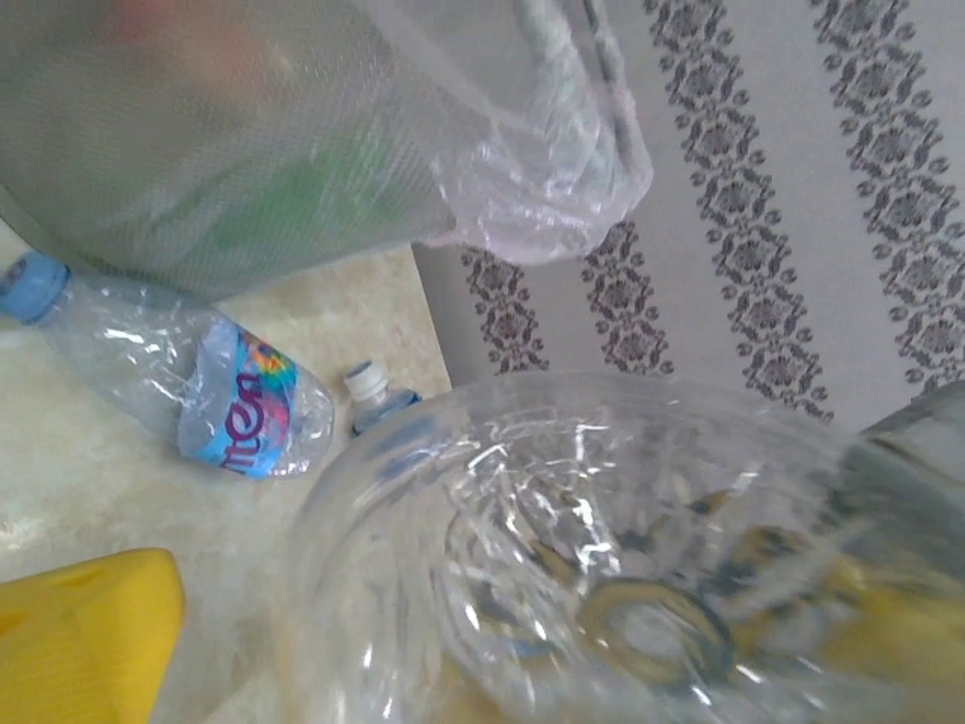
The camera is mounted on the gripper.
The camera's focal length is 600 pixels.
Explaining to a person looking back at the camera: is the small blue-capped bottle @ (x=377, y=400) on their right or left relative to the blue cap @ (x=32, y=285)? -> Left.
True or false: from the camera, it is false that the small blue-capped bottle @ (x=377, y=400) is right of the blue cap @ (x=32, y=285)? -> False.
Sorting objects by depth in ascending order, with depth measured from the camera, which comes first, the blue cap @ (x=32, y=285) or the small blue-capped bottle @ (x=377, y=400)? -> The blue cap.
